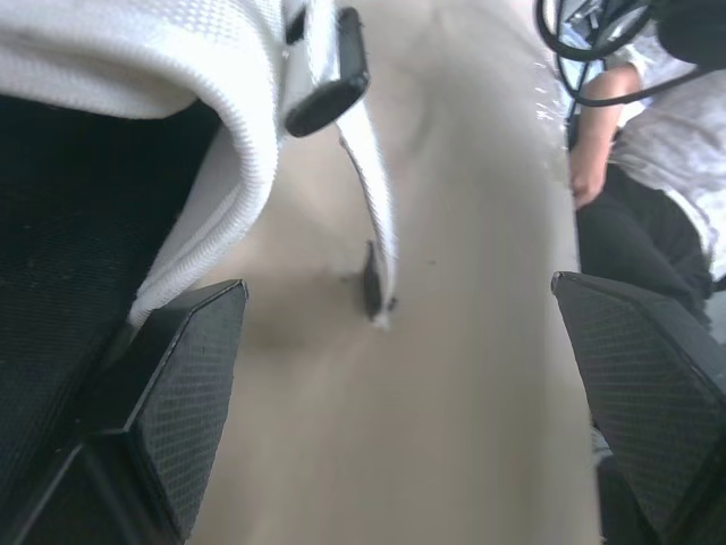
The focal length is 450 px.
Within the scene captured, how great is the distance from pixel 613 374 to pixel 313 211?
0.105m

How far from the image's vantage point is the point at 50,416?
0.231 ft

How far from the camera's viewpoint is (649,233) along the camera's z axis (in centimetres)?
89.5

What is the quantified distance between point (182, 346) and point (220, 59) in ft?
0.134

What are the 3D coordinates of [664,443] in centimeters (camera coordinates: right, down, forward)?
(4.3, 2.5, 6.5)

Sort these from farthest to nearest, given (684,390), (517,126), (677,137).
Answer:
(677,137) > (517,126) > (684,390)

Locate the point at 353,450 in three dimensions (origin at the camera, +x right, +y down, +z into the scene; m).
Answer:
(-0.003, 0.048, 0.119)

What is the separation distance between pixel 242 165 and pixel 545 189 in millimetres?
224

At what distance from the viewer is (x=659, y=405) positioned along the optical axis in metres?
0.065

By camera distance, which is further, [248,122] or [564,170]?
[564,170]

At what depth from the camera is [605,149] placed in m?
0.858

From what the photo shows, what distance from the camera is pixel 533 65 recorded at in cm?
34.5

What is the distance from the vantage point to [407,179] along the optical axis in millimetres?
194

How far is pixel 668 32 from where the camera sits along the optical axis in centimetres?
25.8

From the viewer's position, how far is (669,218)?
89.4cm

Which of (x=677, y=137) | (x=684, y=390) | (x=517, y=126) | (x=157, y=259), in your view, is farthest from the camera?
(x=677, y=137)

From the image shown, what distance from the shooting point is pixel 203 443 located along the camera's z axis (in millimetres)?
73

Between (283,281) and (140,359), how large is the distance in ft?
0.238

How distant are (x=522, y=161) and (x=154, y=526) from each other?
9.86 inches

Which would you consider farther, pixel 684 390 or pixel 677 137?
pixel 677 137

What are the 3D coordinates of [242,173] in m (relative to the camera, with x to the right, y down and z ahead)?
(-0.020, -0.015, 0.071)

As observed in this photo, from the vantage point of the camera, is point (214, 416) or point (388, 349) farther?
point (388, 349)

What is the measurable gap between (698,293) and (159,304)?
110.2 centimetres
